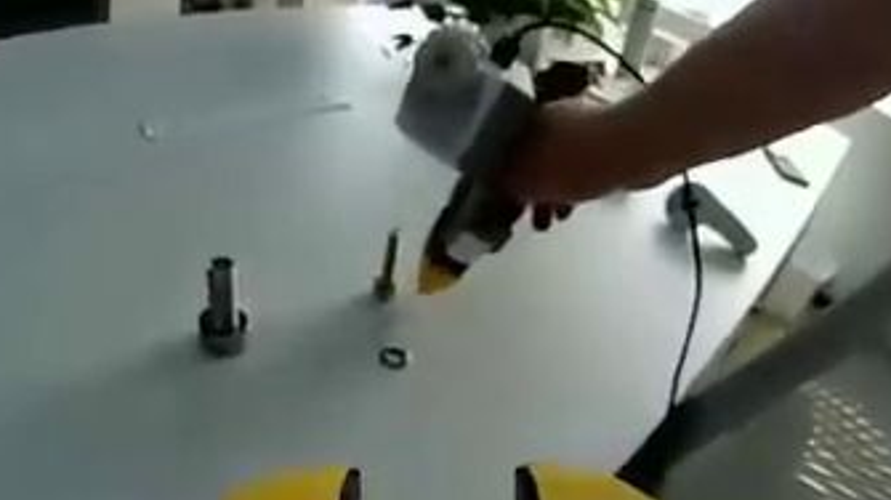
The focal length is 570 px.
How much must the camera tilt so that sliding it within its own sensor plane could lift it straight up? Approx. 33 deg
